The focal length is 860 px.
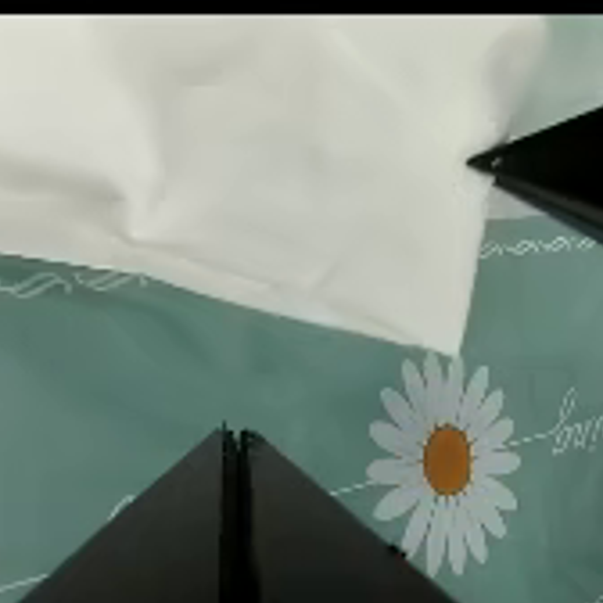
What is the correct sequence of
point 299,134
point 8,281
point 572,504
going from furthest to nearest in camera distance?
point 572,504
point 299,134
point 8,281

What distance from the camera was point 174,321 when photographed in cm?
37.5

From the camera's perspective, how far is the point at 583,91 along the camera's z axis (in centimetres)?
58.6

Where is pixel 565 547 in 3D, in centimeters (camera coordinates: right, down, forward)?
(15.8, 14.8, 52.2)

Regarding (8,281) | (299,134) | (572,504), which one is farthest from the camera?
(572,504)

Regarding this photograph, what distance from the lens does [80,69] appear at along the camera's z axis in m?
0.361

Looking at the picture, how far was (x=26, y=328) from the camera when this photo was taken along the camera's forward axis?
33.4 cm

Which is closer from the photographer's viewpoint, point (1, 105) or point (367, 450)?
point (1, 105)

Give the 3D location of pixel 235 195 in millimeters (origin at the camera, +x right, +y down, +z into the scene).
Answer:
(-31, -49, 403)

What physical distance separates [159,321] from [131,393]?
3.4 cm

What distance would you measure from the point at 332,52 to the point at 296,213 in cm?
8.9

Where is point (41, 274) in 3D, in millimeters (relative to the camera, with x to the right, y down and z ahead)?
(-104, -11, 340)

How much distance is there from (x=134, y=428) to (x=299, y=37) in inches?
8.39

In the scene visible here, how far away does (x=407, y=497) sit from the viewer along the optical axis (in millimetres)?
449

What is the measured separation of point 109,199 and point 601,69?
0.389 metres

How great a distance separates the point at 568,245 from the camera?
0.557 m

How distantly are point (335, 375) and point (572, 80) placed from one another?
0.286 meters

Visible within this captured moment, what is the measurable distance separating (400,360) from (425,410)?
0.032 meters

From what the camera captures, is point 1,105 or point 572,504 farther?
point 572,504

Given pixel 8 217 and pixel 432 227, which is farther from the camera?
pixel 432 227

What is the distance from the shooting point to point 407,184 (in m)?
0.467

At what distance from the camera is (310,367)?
1.375 feet

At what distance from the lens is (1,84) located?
13.35 inches
